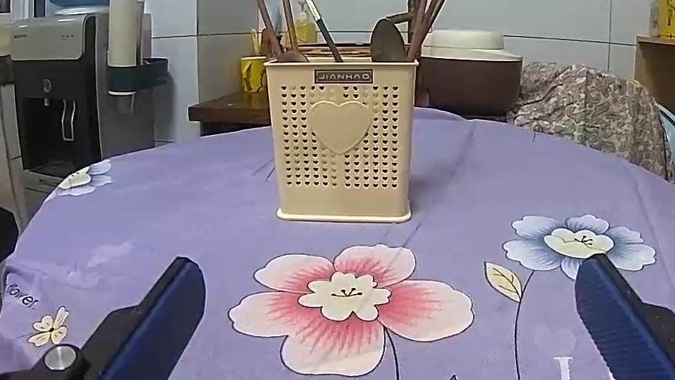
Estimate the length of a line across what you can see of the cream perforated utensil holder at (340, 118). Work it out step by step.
Real size ≈ 13.1 cm
Edges: (273, 140), (410, 142)
Apparent size = sqrt((410 - 273)^2 + (142 - 140)^2) = 137 px
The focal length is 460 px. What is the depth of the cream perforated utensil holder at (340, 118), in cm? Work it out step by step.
Distance from the camera = focal length * real size / apparent size = 460 * 13.1 / 137 = 44.0 cm
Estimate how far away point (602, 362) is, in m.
0.233
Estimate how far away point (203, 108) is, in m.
1.122
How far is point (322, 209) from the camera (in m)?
0.451
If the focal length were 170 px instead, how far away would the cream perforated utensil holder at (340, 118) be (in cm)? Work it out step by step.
Distance from the camera = focal length * real size / apparent size = 170 * 13.1 / 137 = 16.3 cm
